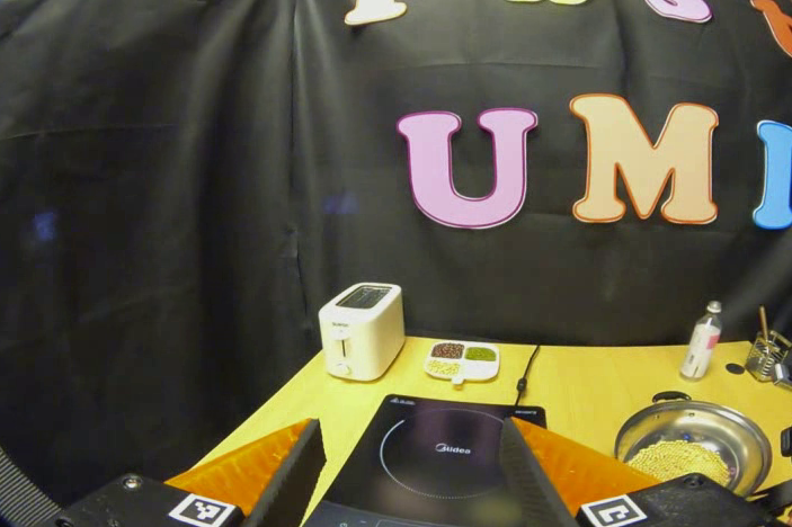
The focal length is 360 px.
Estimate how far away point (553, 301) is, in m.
0.77
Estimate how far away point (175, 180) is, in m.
0.63
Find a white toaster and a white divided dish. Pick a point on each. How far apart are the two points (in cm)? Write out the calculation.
White toaster: at (361, 319), depth ~ 67.0 cm
White divided dish: at (451, 364), depth ~ 72.8 cm
Gap in the image plane ~ 21.5 cm
Depth gap = 72.8 - 67.0 = 5.8 cm
Total distance = sqrt(gap in the image plane**2 + depth gap**2) = sqrt(21.5**2 + 5.8**2) = 22.3 cm
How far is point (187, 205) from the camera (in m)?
0.66
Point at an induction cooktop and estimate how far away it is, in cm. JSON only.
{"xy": [416, 508], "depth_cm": 32.7}
